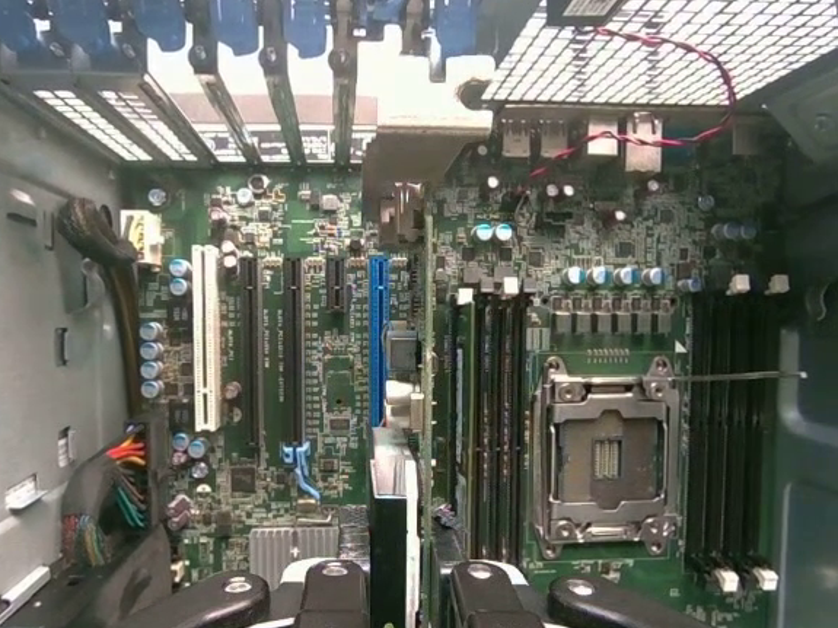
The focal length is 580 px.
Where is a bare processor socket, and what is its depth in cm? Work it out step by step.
Location: (601, 458)
Edges: (605, 376), (605, 541)
Size in the image = 541 - 376 = 165 px
Physical size ≈ 8.4 cm
Depth = focal length · physical size / size in the image = 580 · 8.4 / 165 = 29.5 cm
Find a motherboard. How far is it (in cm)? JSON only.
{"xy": [299, 370], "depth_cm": 27.8}
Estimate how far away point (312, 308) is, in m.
0.28
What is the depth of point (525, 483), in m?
0.29
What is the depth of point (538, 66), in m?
0.21
